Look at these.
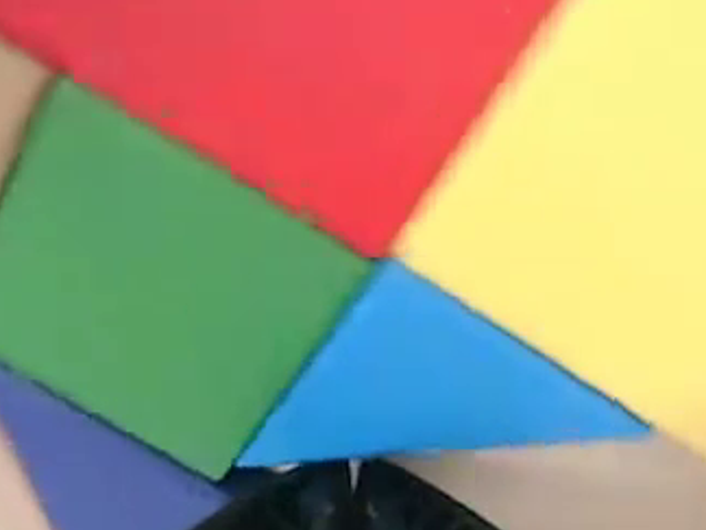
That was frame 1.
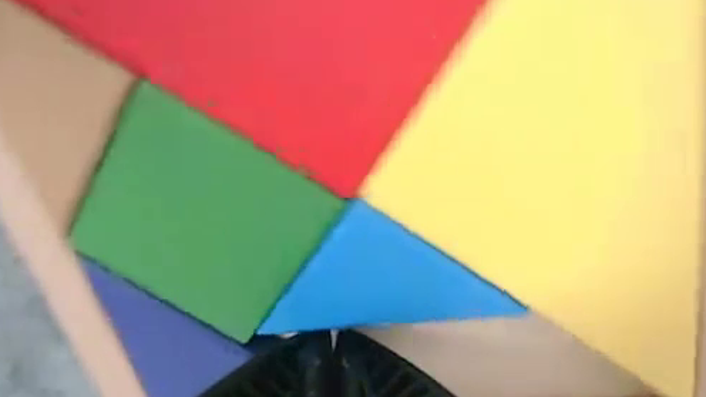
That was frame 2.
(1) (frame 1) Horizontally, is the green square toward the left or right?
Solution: Left.
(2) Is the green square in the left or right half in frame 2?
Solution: Left.
